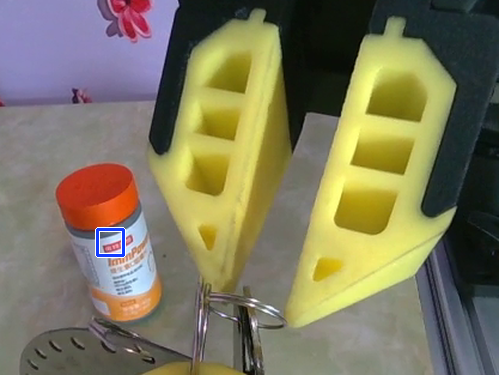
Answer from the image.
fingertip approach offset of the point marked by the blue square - 18cm
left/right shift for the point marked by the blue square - left 5cm
